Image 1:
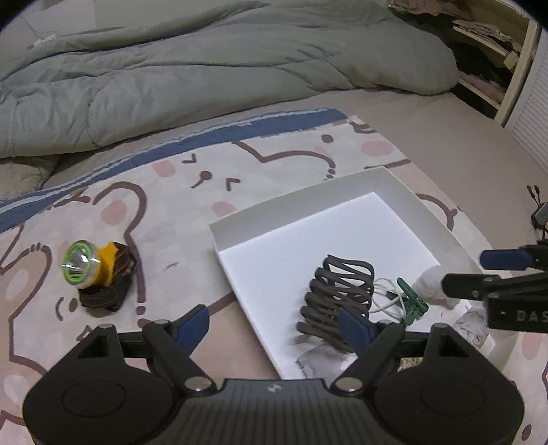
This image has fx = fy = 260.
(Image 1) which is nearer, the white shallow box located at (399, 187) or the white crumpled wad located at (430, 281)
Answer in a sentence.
Of the white shallow box located at (399, 187) and the white crumpled wad located at (430, 281), the lower depth value goes to the white crumpled wad.
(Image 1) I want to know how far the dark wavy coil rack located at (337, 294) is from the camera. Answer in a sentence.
The distance between the lens and the dark wavy coil rack located at (337, 294) is 231mm.
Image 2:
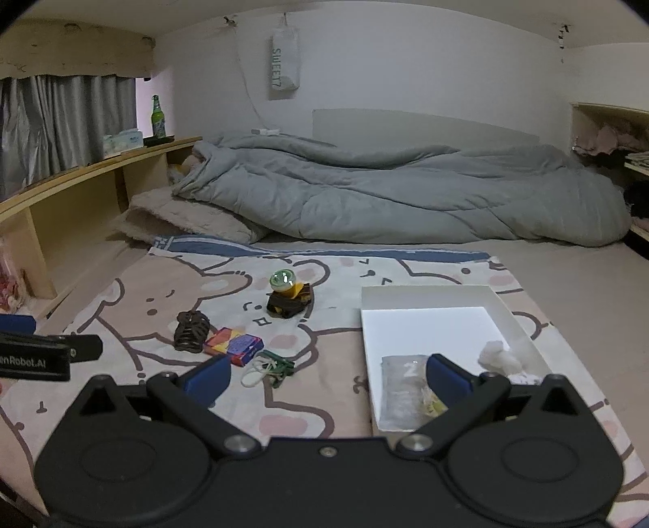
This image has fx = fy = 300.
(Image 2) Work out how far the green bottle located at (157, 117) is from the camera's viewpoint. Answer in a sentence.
The estimated depth of the green bottle located at (157, 117) from the camera is 1125mm.
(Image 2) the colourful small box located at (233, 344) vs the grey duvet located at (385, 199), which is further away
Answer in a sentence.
Between the grey duvet located at (385, 199) and the colourful small box located at (233, 344), the one that lies farther from the camera is the grey duvet.
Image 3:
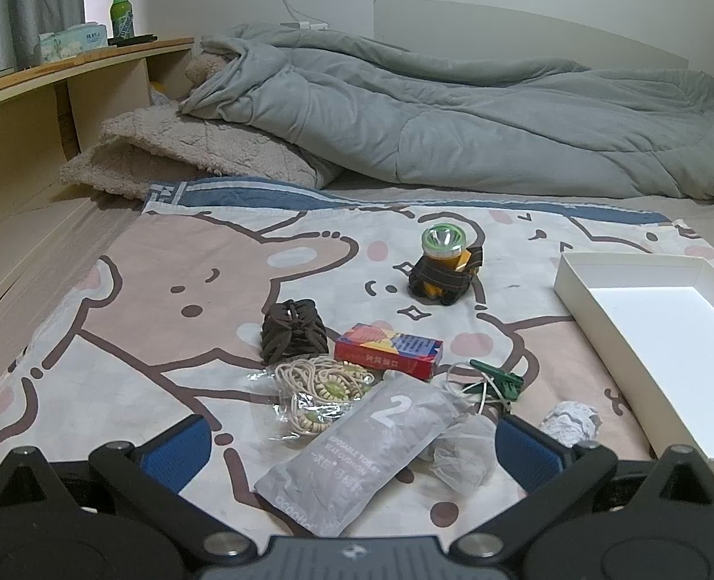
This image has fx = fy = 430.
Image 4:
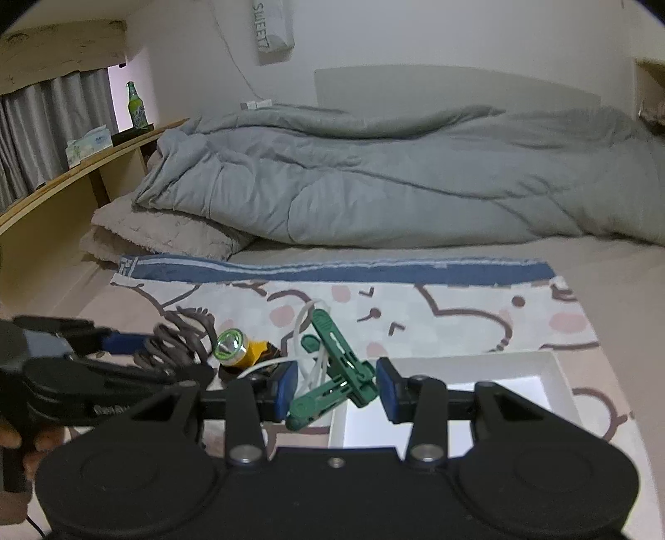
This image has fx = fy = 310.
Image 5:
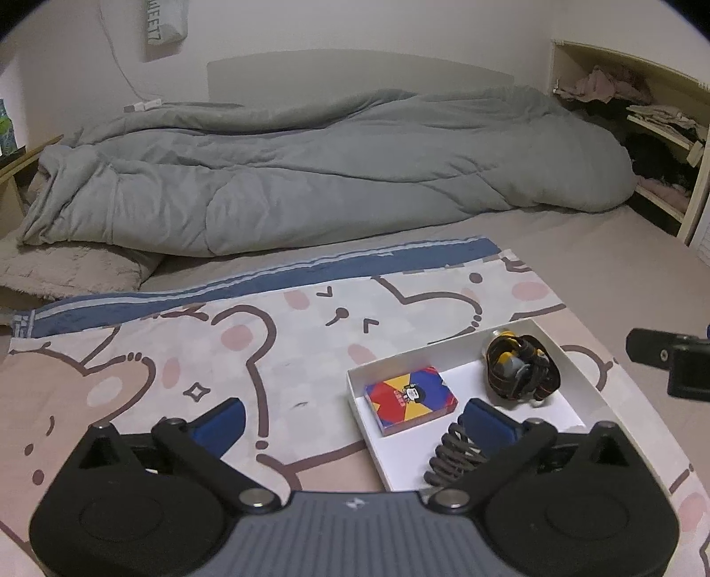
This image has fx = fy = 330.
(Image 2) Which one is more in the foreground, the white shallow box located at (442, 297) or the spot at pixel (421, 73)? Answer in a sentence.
Looking at the white shallow box located at (442, 297) and the spot at pixel (421, 73), the camera sits closer to the white shallow box located at (442, 297).
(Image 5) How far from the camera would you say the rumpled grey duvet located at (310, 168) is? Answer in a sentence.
The camera is separated from the rumpled grey duvet located at (310, 168) by 630mm.
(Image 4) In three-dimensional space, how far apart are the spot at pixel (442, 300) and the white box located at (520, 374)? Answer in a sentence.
The direct distance between the spot at pixel (442, 300) and the white box located at (520, 374) works out to 180mm.
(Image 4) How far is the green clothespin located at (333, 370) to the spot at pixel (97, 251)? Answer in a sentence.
As the crow flies, the green clothespin located at (333, 370) to the spot at pixel (97, 251) is 883mm.
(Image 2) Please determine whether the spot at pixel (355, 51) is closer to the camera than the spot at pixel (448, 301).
no
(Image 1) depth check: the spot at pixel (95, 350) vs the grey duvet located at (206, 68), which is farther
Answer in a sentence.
As for the spot at pixel (95, 350) and the grey duvet located at (206, 68), the farther away is the grey duvet located at (206, 68).
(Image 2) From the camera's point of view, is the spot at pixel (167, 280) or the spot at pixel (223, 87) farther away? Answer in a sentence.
Of the two, the spot at pixel (223, 87) and the spot at pixel (167, 280), the farther is the spot at pixel (223, 87).
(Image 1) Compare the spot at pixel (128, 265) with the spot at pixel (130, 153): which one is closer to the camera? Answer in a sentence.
Between the spot at pixel (128, 265) and the spot at pixel (130, 153), the one more in the foreground is the spot at pixel (128, 265).
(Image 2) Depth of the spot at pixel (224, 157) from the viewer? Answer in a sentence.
Seen from the camera, the spot at pixel (224, 157) lies at a depth of 854mm.
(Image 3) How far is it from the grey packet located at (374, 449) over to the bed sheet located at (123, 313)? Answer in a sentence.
The bed sheet located at (123, 313) lies at a distance from the grey packet located at (374, 449) of about 326mm.
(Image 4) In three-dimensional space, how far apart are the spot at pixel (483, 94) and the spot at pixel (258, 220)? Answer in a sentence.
distance from the spot at pixel (483, 94) to the spot at pixel (258, 220) is roughly 905mm
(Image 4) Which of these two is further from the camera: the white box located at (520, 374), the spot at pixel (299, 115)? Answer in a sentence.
Of the white box located at (520, 374) and the spot at pixel (299, 115), the one farther from the camera is the spot at pixel (299, 115).
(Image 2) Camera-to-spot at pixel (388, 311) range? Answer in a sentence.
Along the camera's viewing axis, the spot at pixel (388, 311) is 579mm out.
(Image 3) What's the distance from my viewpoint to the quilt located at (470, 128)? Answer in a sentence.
The quilt located at (470, 128) is at a depth of 817mm.
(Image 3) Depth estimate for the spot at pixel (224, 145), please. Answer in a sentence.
The spot at pixel (224, 145) sits 692mm from the camera.
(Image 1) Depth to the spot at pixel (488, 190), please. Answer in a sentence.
The estimated depth of the spot at pixel (488, 190) from the camera is 440mm.
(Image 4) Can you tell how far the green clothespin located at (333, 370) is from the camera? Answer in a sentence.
The green clothespin located at (333, 370) appears at a camera distance of 135mm.
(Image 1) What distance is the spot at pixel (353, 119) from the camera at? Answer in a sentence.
The scene depth at the spot at pixel (353, 119) is 475mm.
